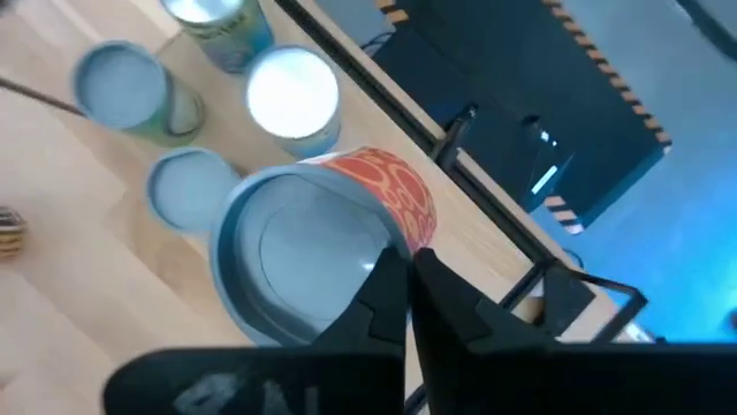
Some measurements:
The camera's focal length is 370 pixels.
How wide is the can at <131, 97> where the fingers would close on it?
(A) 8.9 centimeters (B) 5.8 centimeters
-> B
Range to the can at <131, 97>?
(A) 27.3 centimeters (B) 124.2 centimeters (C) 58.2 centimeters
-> A
